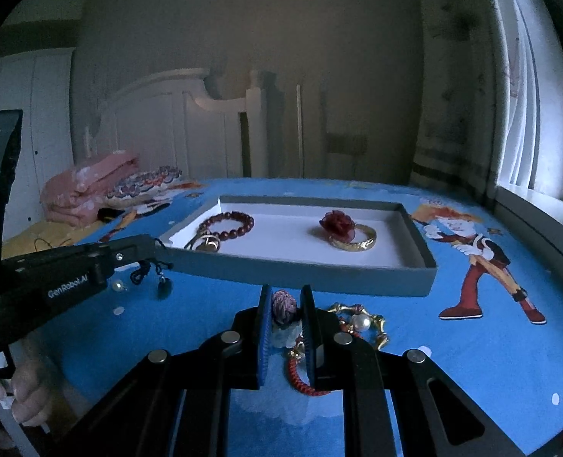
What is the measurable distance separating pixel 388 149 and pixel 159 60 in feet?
4.404

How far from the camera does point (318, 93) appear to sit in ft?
2.969

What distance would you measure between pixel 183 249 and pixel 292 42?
3.485 ft

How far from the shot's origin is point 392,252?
0.259 metres

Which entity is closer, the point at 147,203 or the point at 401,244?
the point at 401,244

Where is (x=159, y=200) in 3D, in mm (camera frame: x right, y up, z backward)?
(-287, 68, -501)

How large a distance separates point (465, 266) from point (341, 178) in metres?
0.848

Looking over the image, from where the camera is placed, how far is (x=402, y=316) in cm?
17.2

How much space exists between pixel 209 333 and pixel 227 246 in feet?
0.462

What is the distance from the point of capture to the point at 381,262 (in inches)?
9.54

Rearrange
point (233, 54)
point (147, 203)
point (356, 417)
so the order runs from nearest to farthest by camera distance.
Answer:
point (356, 417), point (147, 203), point (233, 54)

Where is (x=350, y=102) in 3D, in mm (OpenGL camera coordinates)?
(295, 544, -884)

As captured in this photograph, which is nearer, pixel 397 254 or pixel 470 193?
pixel 397 254

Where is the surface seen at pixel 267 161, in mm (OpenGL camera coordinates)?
(-66, 312, -1066)

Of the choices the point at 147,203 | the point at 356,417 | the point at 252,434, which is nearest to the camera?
the point at 356,417

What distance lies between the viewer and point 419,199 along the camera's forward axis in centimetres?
44.5

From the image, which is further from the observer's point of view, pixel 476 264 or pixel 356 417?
pixel 476 264

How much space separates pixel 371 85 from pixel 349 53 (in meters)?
0.180

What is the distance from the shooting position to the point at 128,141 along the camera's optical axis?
120.1cm

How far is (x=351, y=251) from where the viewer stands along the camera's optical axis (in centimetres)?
26.7

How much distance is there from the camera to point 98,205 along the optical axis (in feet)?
3.017

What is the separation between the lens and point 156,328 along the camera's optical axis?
0.559 feet

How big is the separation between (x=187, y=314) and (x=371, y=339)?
15.5 centimetres
